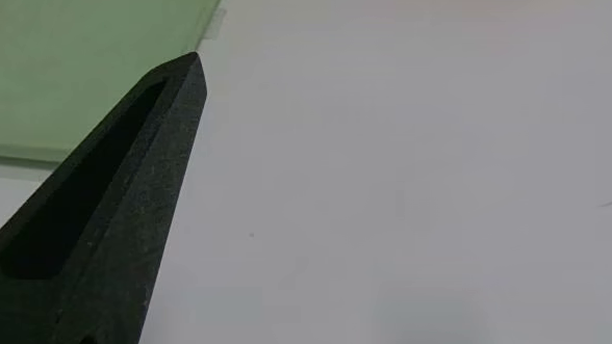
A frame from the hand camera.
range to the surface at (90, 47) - 0.343 m.
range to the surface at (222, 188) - 0.279 m.
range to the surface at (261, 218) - 0.269 m.
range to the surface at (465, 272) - 0.252 m.
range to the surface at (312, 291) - 0.244 m.
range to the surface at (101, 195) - 0.093 m.
